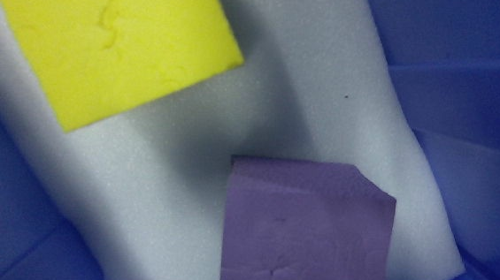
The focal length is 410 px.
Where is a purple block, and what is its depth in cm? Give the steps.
Pixel: (301, 253)
Opposite edges: (222, 247), (386, 260)
Size in pixels = √((386 − 222)² + (260 − 247)²) = 165 px
True size ≈ 5.8 cm
Depth = focal length × true size ÷ size in pixels = 410 × 5.8 ÷ 165 = 14.4 cm
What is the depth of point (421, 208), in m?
0.212
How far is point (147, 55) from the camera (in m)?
0.125
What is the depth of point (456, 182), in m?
0.183
